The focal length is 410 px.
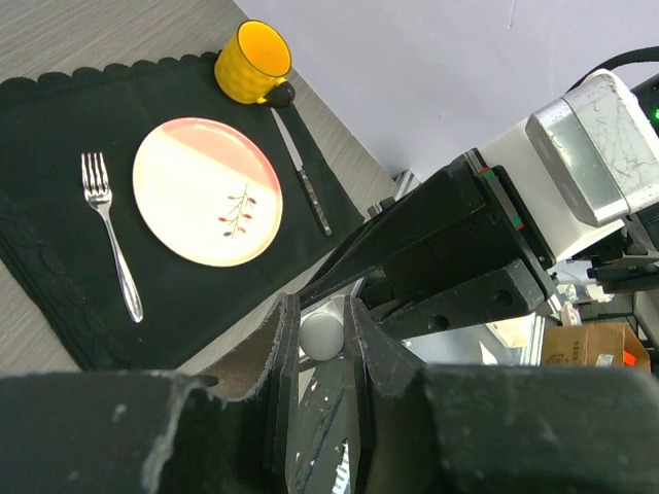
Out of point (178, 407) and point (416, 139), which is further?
point (416, 139)

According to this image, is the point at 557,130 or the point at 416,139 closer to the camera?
the point at 557,130

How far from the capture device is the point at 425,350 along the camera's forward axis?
29.47 inches

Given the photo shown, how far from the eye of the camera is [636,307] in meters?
2.910

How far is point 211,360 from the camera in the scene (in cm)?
50.0

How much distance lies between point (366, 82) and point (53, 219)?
0.545 metres

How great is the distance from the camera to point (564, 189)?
0.139m

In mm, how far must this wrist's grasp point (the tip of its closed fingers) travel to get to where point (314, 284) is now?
55

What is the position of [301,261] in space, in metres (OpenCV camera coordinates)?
(-0.044, 0.019, 0.612)

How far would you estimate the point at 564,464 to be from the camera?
0.096ft

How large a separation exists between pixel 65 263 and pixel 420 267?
0.385 m

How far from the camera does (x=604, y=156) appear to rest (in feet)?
0.393

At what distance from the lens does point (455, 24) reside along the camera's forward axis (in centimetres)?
60.4

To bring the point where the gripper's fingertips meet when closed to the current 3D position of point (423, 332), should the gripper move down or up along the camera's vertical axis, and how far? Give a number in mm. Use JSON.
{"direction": "down", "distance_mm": 21}

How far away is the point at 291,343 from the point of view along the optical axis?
0.311 feet

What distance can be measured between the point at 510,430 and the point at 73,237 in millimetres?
495

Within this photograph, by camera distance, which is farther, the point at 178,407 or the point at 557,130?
the point at 557,130

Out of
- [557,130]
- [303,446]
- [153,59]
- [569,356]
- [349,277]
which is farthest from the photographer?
[569,356]

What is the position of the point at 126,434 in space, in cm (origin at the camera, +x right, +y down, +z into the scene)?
(-1.6, 1.4, 3.0)

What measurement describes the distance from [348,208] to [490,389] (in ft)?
2.211

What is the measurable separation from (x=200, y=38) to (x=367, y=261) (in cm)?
56.5

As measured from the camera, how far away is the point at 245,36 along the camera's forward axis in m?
0.551

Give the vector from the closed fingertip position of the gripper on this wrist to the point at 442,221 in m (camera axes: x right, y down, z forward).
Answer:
(0.052, -0.030, 0.025)

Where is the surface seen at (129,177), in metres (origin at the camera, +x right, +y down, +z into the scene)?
(-0.242, -0.086, 0.483)

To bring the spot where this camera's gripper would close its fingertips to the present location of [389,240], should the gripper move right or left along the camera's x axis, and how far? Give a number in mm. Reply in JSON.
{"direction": "right", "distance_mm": 31}

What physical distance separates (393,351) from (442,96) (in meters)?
0.695

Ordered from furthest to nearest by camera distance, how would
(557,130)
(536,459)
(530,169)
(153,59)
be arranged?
(153,59) → (530,169) → (557,130) → (536,459)
